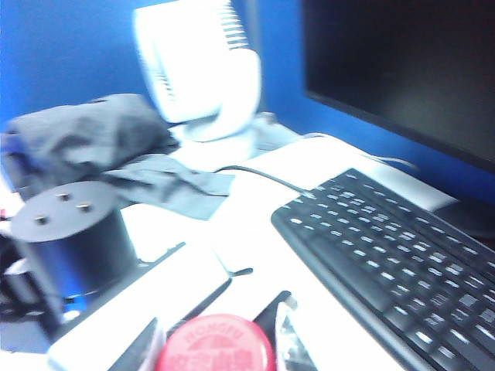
The along-axis distance from the fingertips to the keyboard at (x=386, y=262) works out to 21.1 centimetres.
The side of the gripper that the keyboard is on is the right.
